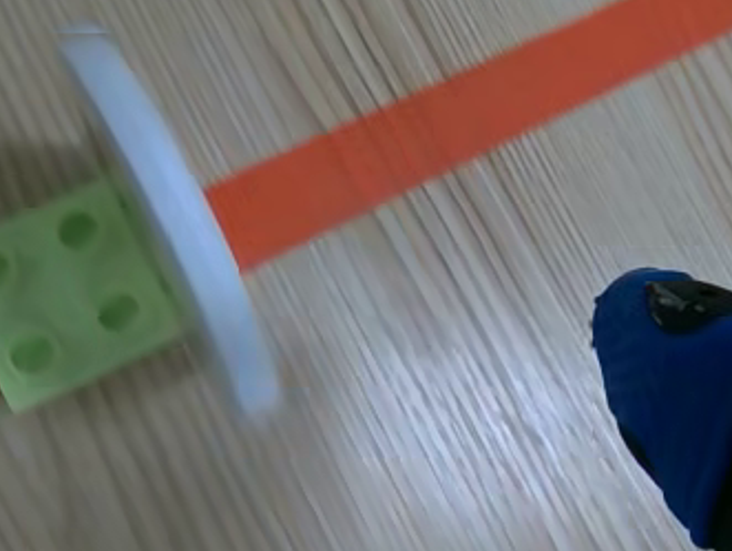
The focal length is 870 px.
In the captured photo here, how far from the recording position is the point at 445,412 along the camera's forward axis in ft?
0.62

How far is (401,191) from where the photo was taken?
19.5 cm

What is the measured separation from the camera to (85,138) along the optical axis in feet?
0.58

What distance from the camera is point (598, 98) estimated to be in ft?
0.70

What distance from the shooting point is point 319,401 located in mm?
182

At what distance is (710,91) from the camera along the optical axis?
0.22m

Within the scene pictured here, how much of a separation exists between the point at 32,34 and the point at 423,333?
4.12 inches

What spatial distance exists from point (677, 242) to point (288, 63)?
103 mm

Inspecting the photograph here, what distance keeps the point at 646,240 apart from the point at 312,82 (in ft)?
0.29

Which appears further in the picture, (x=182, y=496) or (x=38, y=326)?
(x=182, y=496)

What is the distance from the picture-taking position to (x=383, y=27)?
0.20m

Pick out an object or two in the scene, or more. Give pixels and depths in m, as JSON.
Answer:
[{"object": "small green block", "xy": [60, 297], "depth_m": 0.148}]

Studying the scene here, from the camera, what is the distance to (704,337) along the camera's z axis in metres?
0.09

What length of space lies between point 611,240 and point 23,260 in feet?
0.43

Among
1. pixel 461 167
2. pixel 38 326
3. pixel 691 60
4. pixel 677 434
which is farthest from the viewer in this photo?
pixel 691 60

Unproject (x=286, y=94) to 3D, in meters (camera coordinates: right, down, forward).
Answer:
(-0.018, -0.040, 0.191)

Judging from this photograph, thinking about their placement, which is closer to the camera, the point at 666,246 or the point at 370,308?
the point at 370,308

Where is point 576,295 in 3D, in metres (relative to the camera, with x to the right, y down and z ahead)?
(0.049, 0.005, 0.204)
